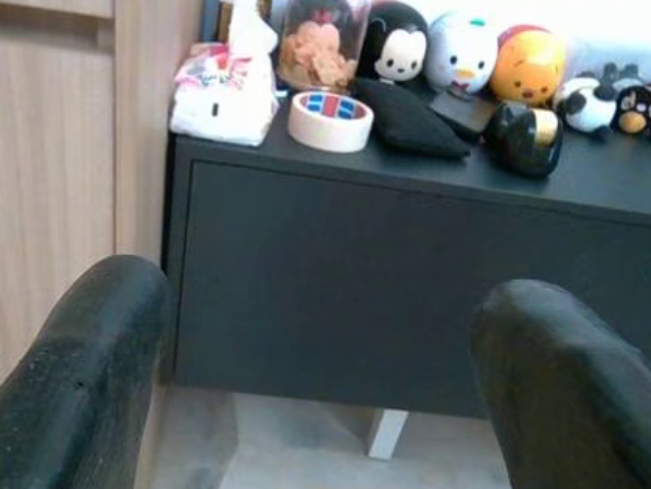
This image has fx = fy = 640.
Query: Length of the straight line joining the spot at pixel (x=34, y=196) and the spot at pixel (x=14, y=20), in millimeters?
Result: 124 mm or so.
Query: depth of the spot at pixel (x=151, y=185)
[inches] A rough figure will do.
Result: Its depth is about 22 in.
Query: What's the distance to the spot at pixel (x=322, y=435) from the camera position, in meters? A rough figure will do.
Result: Looks like 1.05 m.
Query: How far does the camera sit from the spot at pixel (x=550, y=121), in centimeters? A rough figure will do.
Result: About 71 cm from the camera.
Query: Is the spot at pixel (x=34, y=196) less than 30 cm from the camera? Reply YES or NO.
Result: NO
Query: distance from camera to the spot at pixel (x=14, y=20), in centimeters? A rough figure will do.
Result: Somewhere near 39 cm.
